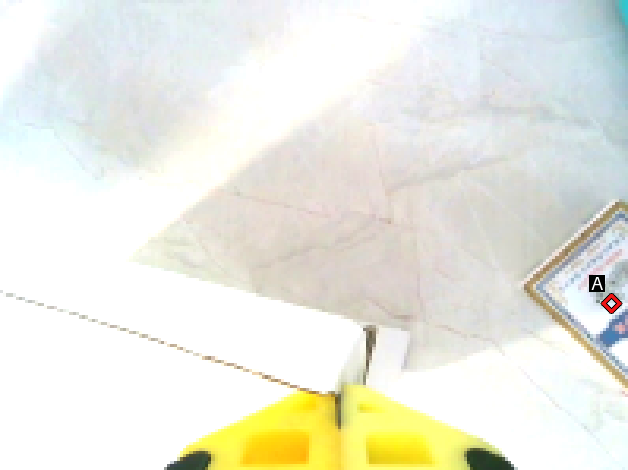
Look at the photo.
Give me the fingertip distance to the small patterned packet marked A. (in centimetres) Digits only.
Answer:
15.4
